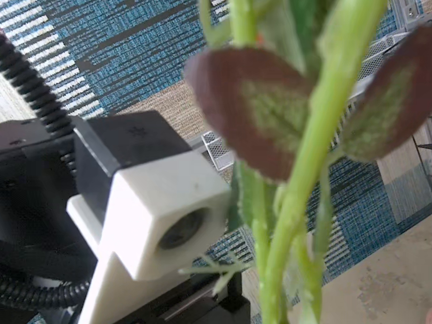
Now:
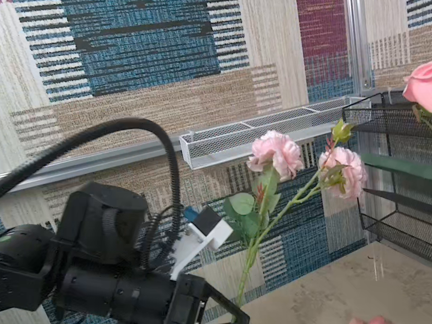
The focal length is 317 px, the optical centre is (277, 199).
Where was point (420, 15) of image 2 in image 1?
out of view
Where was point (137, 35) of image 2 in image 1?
[135, 38]
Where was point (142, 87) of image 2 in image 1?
[153, 93]
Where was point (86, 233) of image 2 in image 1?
moved
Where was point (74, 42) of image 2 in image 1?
[76, 65]
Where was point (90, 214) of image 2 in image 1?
moved
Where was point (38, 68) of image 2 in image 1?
hidden
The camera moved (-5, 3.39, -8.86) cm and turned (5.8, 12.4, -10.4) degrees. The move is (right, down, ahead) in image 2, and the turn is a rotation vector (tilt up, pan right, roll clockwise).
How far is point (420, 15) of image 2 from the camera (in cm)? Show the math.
Match in image 1: out of view, so can't triangulate
Depth: about 65.6 cm
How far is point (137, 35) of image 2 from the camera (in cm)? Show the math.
Match in image 1: (135, 38)
Lens distortion: small, but non-square pixels can throw off triangulation
Depth: about 61.7 cm
